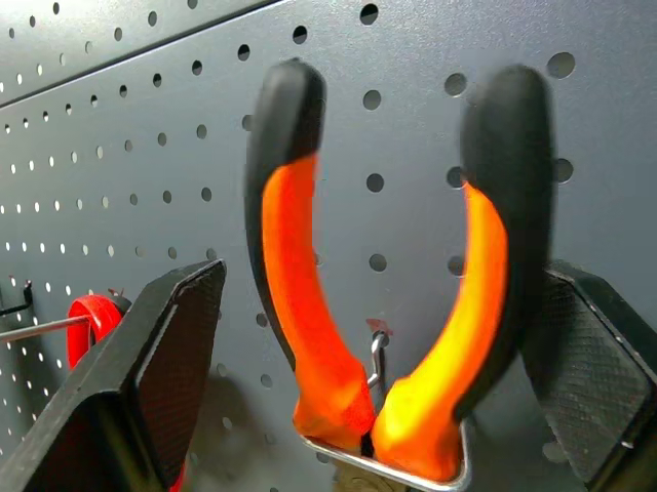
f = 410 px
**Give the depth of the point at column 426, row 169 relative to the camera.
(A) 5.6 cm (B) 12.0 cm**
(B)

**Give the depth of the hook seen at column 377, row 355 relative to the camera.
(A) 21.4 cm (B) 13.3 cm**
(B)

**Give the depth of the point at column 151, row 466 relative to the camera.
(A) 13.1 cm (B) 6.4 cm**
(B)

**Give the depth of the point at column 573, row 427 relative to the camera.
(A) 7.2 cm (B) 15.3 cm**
(A)

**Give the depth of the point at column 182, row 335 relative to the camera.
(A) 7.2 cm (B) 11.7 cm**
(A)

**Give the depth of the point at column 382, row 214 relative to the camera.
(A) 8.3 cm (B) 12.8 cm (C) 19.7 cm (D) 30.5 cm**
(B)

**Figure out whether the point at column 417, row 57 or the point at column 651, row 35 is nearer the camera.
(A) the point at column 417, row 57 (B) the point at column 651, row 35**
(B)

